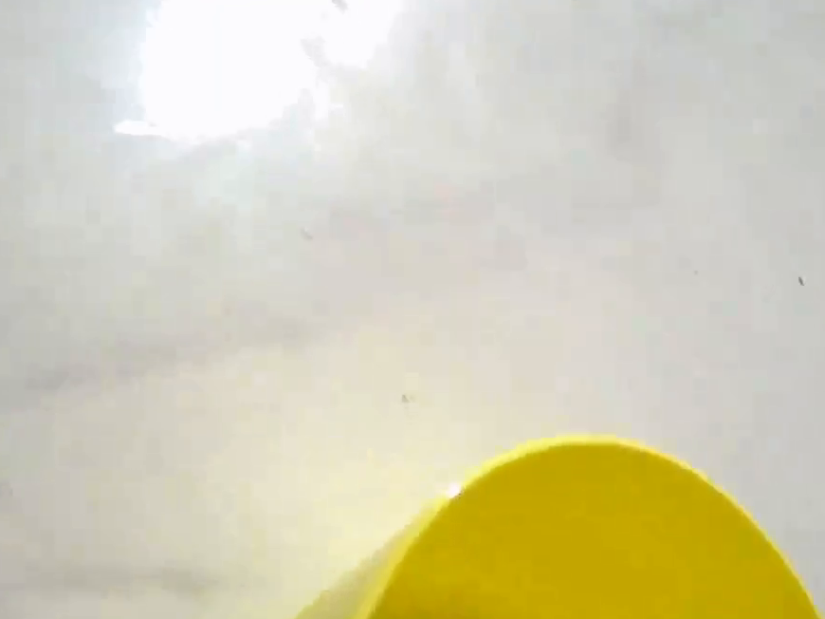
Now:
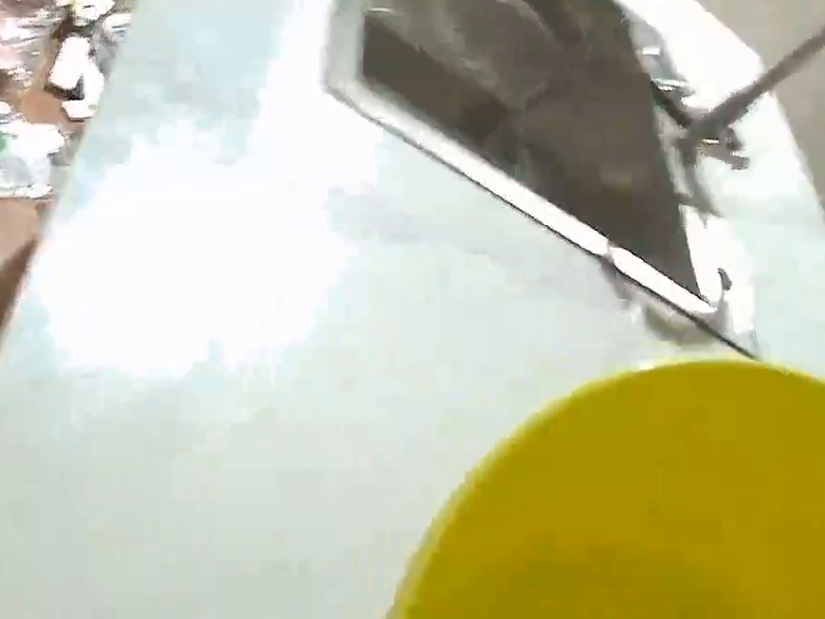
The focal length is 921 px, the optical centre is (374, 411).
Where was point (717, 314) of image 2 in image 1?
out of view
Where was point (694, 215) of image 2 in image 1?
out of view
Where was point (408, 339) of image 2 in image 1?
out of view
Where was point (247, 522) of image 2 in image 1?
out of view
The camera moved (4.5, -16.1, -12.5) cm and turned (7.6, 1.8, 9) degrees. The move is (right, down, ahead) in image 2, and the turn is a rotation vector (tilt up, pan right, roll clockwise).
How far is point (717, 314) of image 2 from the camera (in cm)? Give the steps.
In image 1: out of view, so can't triangulate
Estimated depth ≈ 76.8 cm
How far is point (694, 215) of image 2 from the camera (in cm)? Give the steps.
In image 1: out of view, so can't triangulate
Estimated depth ≈ 84.5 cm
